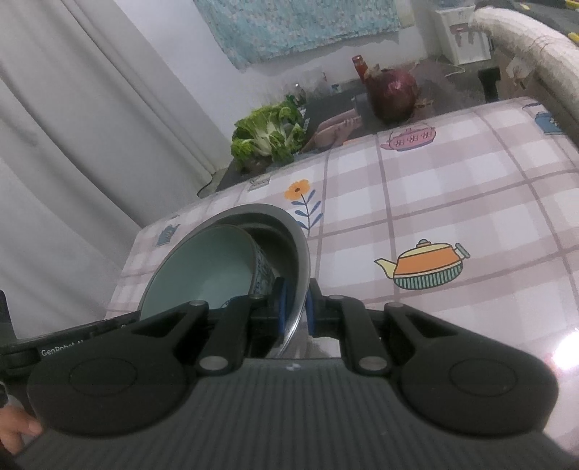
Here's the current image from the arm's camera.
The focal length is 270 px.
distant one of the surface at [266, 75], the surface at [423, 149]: the surface at [266, 75]
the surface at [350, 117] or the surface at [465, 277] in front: the surface at [465, 277]
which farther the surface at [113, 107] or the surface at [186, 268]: the surface at [113, 107]
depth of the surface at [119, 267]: 1159 mm
